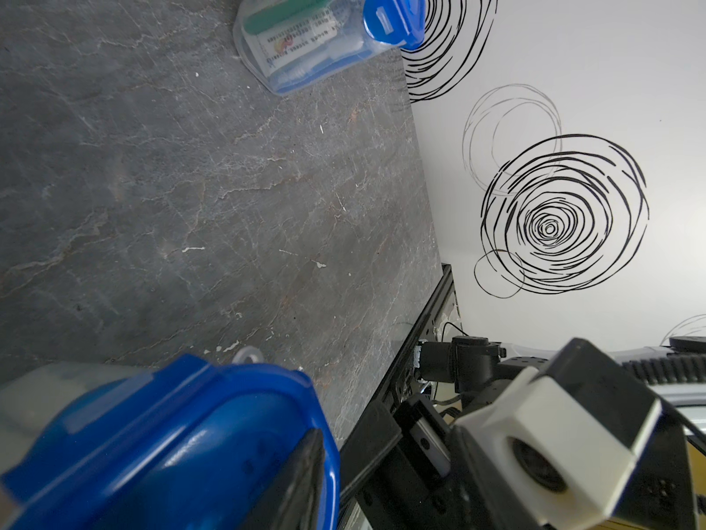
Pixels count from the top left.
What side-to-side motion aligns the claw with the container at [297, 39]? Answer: 2.7 inches left
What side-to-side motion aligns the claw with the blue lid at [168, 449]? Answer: 1.8 inches left
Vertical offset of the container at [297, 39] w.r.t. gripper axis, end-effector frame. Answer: 5.3 inches up
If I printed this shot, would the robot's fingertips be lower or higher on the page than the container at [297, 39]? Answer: lower
